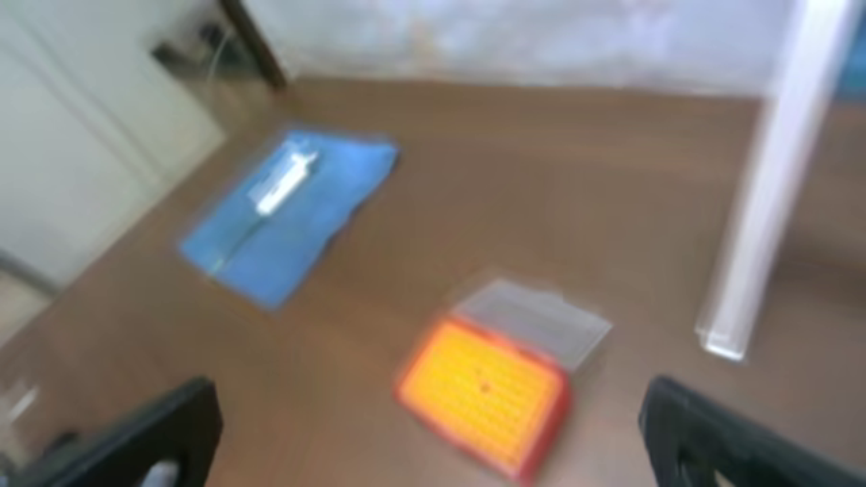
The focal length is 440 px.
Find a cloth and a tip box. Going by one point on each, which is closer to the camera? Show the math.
Cloth: at (318, 203), depth ≈ 68.1 cm
Tip box: at (483, 394), depth ≈ 35.2 cm
Depths: 35.2 < 68.1
Answer: tip box
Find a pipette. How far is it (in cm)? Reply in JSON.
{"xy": [284, 188], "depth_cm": 74.3}
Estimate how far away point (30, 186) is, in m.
1.37
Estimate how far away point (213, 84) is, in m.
1.35
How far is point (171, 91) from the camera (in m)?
1.61
